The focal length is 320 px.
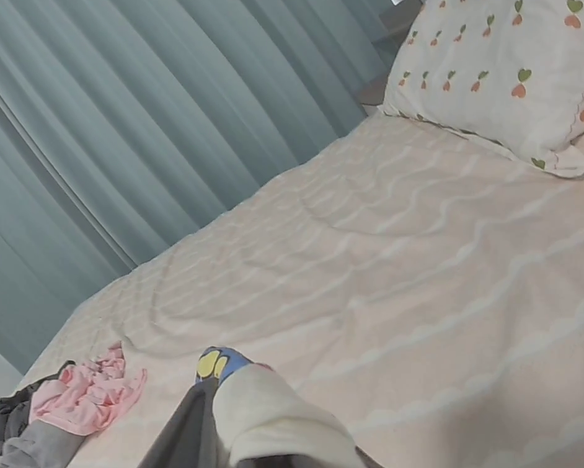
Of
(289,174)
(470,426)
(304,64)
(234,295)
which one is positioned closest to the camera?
(470,426)

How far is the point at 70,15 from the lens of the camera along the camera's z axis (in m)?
0.984

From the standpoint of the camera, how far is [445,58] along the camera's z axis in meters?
0.602

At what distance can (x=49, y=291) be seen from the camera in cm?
155.7

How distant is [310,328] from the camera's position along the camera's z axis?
40.6 cm

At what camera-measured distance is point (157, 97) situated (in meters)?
1.200

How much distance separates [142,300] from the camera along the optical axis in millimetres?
874

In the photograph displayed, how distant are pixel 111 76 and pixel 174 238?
81.0 cm

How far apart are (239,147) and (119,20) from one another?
0.763 m

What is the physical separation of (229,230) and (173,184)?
0.588m

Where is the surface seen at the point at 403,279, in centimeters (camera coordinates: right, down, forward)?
(13.5, 5.4, 39.0)

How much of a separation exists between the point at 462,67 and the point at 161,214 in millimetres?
1310

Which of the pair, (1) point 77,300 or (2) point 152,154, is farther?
(1) point 77,300

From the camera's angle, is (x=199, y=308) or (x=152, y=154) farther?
(x=152, y=154)

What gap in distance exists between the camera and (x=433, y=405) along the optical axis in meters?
0.237

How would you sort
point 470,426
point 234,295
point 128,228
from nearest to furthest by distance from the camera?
1. point 470,426
2. point 234,295
3. point 128,228

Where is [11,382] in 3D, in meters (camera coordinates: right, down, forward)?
(-2.102, 1.222, 1.757)

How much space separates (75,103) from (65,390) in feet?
4.076

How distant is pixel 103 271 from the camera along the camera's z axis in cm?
152.3

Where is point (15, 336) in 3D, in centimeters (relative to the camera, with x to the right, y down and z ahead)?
(-193.7, 79.0, 170.1)

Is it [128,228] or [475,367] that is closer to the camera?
[475,367]

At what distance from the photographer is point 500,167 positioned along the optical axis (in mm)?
429

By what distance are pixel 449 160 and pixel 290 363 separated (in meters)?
0.409
